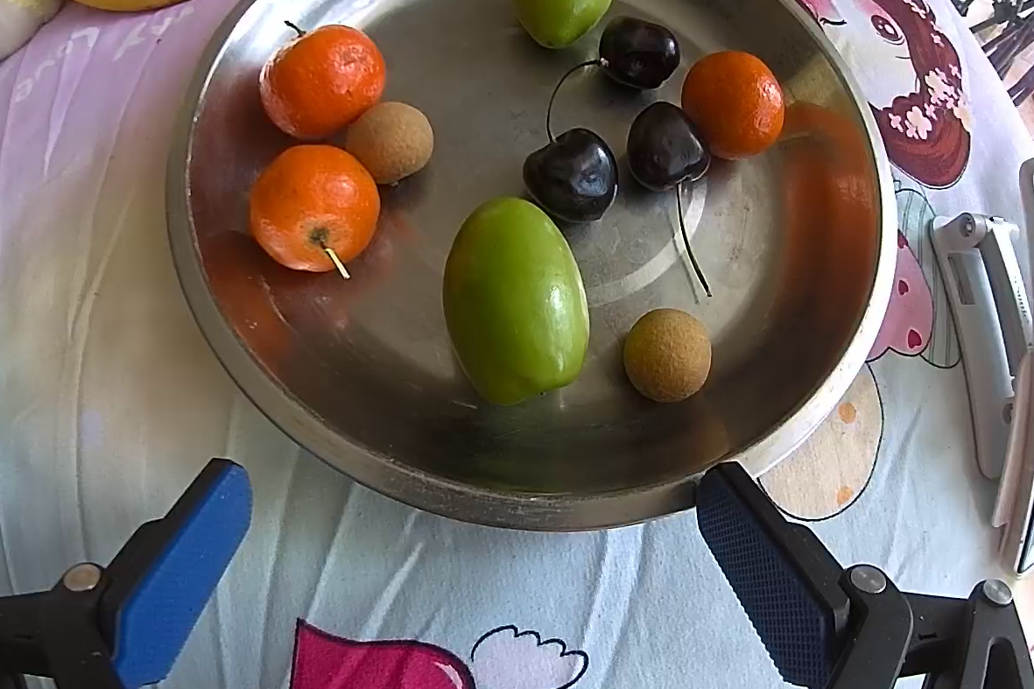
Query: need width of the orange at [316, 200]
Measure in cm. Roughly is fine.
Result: 4 centimeters
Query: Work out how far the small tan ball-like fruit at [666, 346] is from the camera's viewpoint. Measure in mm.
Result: 133 millimeters
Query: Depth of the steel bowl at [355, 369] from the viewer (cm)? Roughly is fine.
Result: 15 centimeters
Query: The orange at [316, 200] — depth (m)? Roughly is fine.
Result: 0.14 meters
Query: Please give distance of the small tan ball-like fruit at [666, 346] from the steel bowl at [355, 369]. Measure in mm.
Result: 85 millimeters
